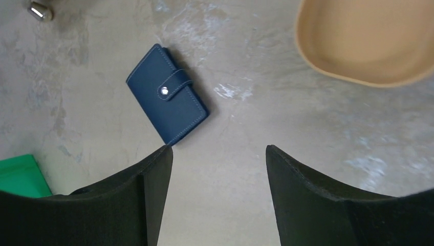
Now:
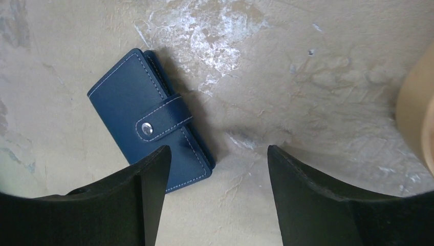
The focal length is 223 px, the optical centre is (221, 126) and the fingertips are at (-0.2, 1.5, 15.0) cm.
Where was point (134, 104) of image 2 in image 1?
[156, 78]
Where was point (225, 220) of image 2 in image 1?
[221, 158]
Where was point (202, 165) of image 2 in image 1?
[199, 109]
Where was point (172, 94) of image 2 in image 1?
[179, 67]
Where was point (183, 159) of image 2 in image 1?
[187, 108]
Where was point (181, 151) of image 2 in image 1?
[185, 103]
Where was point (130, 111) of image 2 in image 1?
[153, 83]
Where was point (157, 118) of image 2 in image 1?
[170, 82]
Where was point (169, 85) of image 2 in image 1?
[177, 65]
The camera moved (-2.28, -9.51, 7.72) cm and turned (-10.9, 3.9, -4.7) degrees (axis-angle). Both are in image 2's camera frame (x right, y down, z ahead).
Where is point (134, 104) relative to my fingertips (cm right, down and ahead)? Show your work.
In image 1: (156, 78)
Lens distortion: small
Without the rotation = (156, 78) rotated by (10.9, -3.9, 4.7) degrees = (141, 23)
Parallax in y = 23 - 104 = -81 px
Pixels from centre = 23 - 126 = -103 px
Depth = (focal length * move down - pixels from centre * move ahead) / parallax = (223 * (-9.51) - (-103) * 7.72) / (-81) = (-2120.73 - (-795.16)) / (-81) = -1325.57 / (-81) = 16.4 cm
Right of the camera = (x - centre x) * depth / focal length = (134 - 221) * 16.4 / 223 = -6.4 cm
Down from the camera = (y - centre y) * depth / focal length = (104 - 126) * 16.4 / 223 = -1.6 cm
From the fingertips = (right, down, depth) - fingertips = (-6.4, -1.6, 16.4) - (-0.2, 1.5, 15.0) = (-6.2, -3.1, 1.4) cm
Would the fingertips close on that exact spot? no
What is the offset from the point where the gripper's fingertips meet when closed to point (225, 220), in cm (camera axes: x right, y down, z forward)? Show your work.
In image 1: (221, 158)
Lens distortion: small
Without the rotation = (221, 158) rotated by (10.9, -3.9, 4.7) degrees = (205, 115)
Parallax in y = 115 - 220 = -105 px
Pixels from centre = 115 - 126 = -11 px
Depth = (focal length * move down - pixels from centre * move ahead) / parallax = (223 * (-9.51) - (-11) * 7.72) / (-105) = (-2120.73 - (-84.92)) / (-105) = -2035.81 / (-105) = 19.4 cm
Right of the camera = (x - centre x) * depth / focal length = (225 - 221) * 19.4 / 223 = 0.3 cm
Down from the camera = (y - centre y) * depth / focal length = (220 - 126) * 19.4 / 223 = 8.2 cm
From the fingertips = (right, down, depth) - fingertips = (0.3, 8.2, 19.4) - (-0.2, 1.5, 15.0) = (0.5, 6.7, 4.4) cm
Would the fingertips close on that exact spot? no
